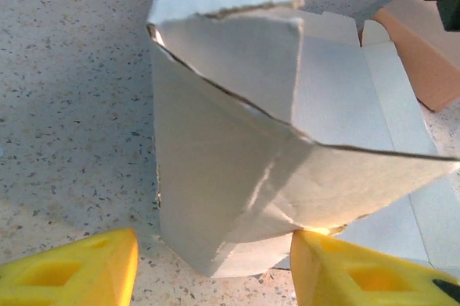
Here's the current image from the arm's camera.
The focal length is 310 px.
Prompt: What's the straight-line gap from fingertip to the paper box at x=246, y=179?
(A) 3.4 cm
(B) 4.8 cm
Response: (A) 3.4 cm

